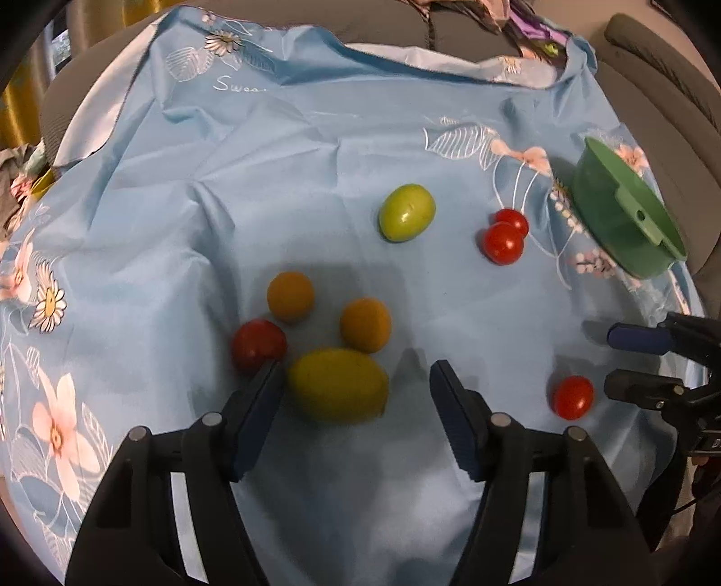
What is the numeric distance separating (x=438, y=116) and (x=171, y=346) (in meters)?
0.370

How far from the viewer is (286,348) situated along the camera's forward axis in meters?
0.126

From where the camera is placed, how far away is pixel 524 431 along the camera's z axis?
66 mm

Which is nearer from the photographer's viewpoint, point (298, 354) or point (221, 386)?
point (221, 386)

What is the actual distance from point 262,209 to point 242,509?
0.183 metres

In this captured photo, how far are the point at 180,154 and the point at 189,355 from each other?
8.70 inches

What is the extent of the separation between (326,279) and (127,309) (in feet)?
0.416

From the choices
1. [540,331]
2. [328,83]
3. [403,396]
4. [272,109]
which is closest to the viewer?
[403,396]

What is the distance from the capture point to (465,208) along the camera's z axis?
0.208 meters

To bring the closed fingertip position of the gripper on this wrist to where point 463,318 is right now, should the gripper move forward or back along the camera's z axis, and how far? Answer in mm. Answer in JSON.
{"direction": "forward", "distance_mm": 28}

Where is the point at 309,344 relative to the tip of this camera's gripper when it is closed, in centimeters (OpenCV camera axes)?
(-2.7, -0.9, 1.0)

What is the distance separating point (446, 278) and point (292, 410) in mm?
120

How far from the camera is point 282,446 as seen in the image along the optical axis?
11.2cm

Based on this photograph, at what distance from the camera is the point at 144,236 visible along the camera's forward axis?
0.427 feet

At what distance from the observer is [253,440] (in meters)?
0.076

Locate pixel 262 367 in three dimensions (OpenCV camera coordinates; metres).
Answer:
(-0.041, 0.030, 0.106)

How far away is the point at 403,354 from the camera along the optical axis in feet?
0.470

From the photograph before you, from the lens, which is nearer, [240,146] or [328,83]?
[240,146]

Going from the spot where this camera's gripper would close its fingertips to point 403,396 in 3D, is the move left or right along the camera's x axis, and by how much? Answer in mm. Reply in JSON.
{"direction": "right", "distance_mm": 21}

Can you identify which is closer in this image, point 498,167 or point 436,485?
point 436,485

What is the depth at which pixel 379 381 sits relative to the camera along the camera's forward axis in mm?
109

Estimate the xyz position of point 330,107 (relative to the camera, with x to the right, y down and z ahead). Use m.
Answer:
(-0.036, -0.224, 0.273)

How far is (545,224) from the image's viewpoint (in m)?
0.199

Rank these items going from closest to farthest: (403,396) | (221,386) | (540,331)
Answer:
(221,386) → (403,396) → (540,331)

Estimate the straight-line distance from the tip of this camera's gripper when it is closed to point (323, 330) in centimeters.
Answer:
2.9

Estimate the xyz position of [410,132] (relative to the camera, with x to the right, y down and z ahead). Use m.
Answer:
(0.043, -0.142, 0.209)

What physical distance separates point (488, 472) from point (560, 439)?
2.7 centimetres
